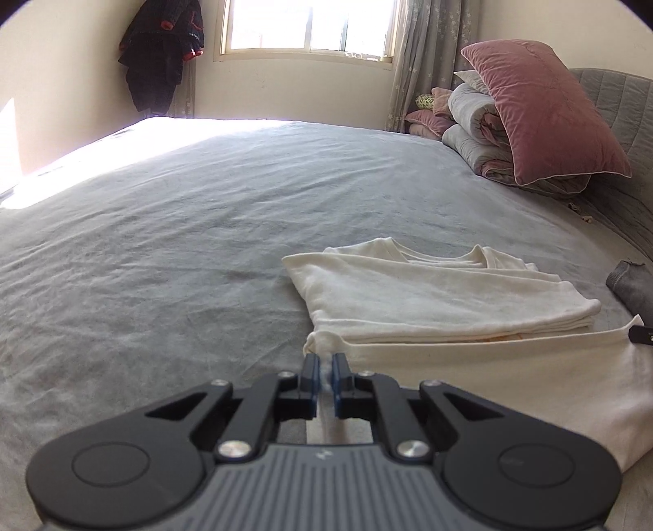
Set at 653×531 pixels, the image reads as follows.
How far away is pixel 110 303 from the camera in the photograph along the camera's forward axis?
0.772ft

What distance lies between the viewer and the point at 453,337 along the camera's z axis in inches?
8.94

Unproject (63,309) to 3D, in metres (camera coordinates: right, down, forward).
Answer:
(-0.255, 0.021, 0.217)

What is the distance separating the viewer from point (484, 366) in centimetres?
20.7

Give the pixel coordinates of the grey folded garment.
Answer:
(630,286)

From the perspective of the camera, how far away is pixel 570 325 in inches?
10.05

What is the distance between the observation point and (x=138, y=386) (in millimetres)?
177

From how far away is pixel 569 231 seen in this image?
1.774ft

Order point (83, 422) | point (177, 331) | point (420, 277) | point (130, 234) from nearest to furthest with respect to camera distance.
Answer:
point (83, 422) → point (177, 331) → point (420, 277) → point (130, 234)

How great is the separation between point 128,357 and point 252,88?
247.6 cm

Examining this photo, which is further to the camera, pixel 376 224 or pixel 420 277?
pixel 376 224

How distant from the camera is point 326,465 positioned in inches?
2.16

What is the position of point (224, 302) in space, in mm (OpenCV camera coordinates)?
(-87, 13, 259)

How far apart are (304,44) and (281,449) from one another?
8.861 ft

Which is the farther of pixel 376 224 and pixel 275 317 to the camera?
pixel 376 224

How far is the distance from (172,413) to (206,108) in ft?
8.781

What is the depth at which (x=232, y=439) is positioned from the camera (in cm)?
6.2

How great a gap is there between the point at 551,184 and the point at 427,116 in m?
1.159
